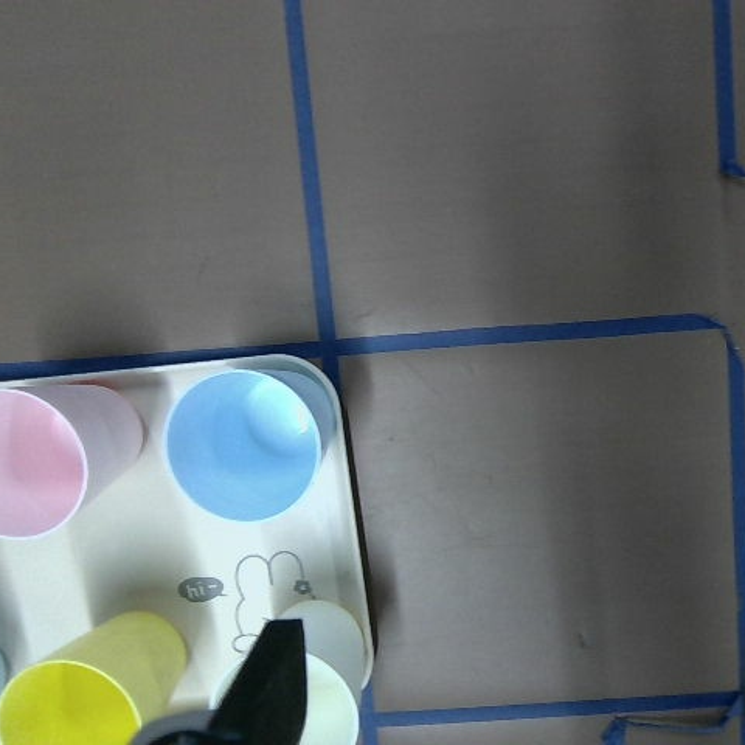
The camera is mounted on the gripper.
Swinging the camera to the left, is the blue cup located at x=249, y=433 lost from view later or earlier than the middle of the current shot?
later
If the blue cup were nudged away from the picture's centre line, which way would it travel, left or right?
left
